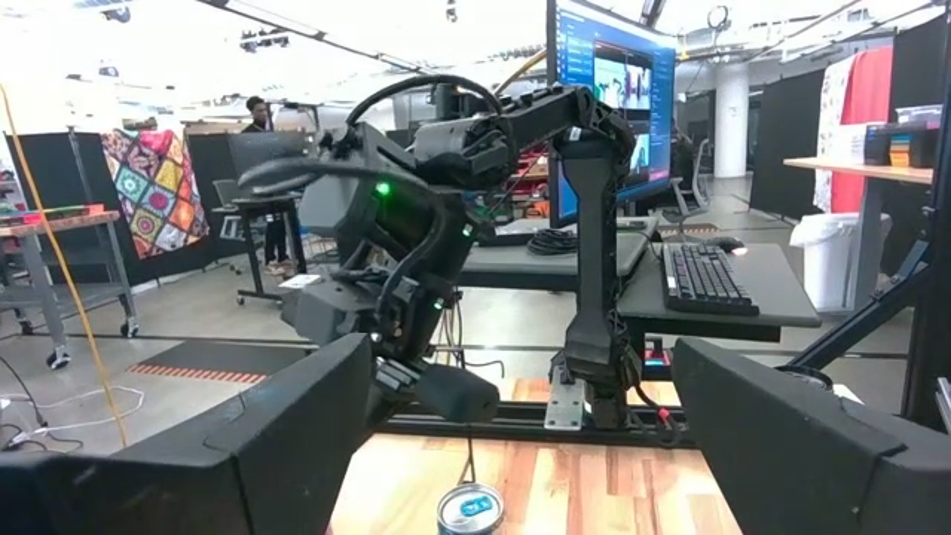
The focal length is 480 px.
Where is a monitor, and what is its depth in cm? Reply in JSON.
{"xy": [609, 54], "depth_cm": 102.1}
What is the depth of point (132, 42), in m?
4.82
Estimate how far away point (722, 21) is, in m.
4.87
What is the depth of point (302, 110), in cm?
514.2
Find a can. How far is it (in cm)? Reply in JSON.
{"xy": [470, 510], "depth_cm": 36.5}
